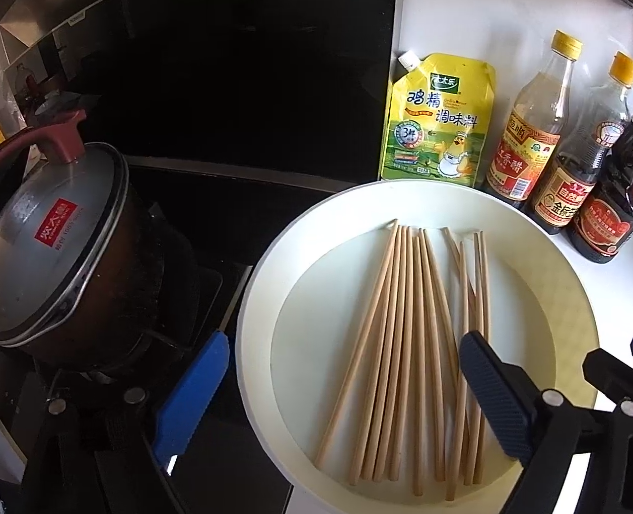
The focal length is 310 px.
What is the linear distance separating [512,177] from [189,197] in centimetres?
40.8

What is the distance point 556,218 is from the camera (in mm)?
298

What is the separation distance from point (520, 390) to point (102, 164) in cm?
27.2

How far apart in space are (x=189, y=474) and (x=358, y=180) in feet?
1.194

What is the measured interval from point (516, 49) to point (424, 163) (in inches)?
7.52

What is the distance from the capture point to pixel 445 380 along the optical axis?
21.8 centimetres

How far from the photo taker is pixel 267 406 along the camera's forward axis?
19.4cm

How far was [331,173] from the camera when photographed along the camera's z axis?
36.9 centimetres

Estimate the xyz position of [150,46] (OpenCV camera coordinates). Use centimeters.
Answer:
(-21.4, -25.7, 27.5)

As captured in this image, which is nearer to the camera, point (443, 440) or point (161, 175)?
point (443, 440)

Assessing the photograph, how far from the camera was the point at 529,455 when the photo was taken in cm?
4.8

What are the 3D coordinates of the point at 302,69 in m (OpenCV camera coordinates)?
(-0.017, -0.187, 0.268)

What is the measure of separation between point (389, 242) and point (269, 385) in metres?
0.170

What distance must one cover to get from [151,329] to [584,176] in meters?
0.462

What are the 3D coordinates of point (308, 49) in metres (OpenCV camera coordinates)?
(-0.012, -0.199, 0.248)

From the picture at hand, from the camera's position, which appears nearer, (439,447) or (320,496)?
(320,496)

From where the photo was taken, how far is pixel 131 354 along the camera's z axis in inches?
8.50

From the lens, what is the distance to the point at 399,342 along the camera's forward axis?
0.238 meters

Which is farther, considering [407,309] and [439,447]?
[407,309]

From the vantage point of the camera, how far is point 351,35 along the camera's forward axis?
8.87 inches

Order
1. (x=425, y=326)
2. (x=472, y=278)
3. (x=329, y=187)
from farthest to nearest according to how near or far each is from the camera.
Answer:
(x=329, y=187), (x=472, y=278), (x=425, y=326)

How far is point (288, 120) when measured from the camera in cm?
32.5

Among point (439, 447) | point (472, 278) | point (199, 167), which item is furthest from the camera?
point (199, 167)
